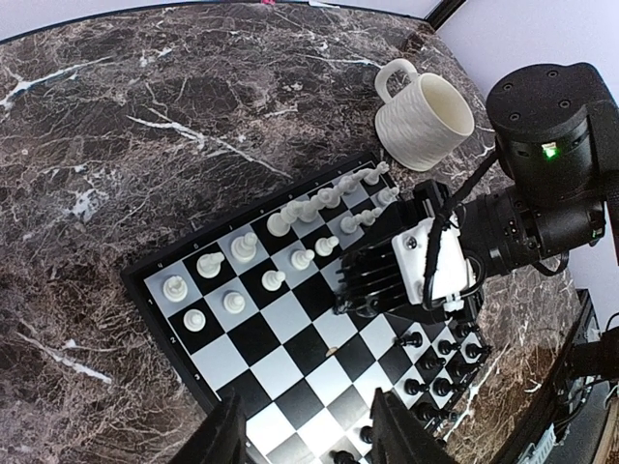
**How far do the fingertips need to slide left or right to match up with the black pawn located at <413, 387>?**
Right: 4.0 inches

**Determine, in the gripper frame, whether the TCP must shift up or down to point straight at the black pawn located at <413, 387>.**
Down

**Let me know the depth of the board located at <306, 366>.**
9.8 inches

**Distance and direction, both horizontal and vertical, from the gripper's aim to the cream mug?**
Right: 5.0 inches and up: 2.5 inches

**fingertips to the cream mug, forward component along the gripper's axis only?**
11.3 inches

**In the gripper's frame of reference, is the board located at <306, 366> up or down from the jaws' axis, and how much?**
Down: 4.4 inches

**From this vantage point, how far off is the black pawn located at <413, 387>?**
10.8 inches

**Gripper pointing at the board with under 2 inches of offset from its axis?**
No

